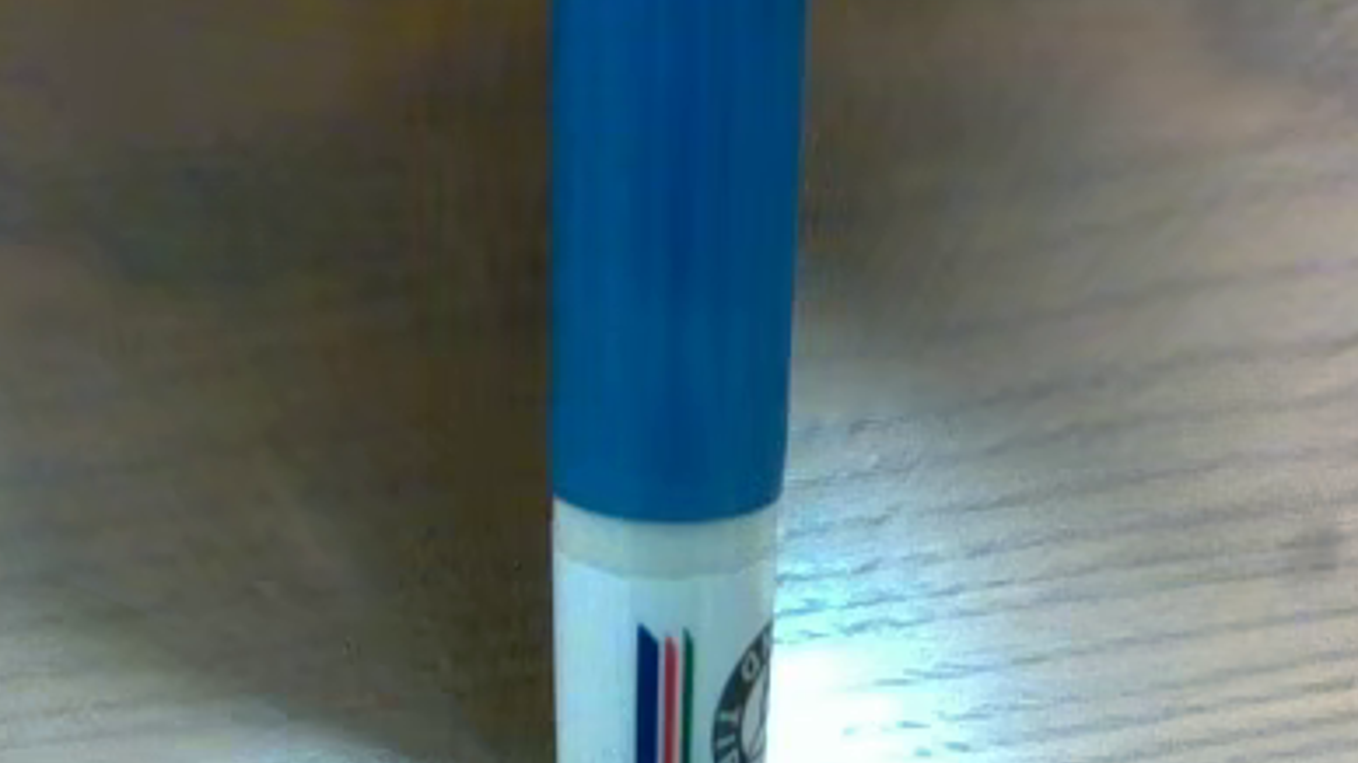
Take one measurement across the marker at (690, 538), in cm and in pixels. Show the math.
True span ≈ 1.4 cm
Edges: (556, 536), (776, 540)
Span in the image = sqrt((776 - 556)^2 + (540 - 536)^2) = 220 px
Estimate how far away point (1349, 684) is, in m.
0.104
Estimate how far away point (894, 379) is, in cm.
8.8
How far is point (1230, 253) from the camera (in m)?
0.086
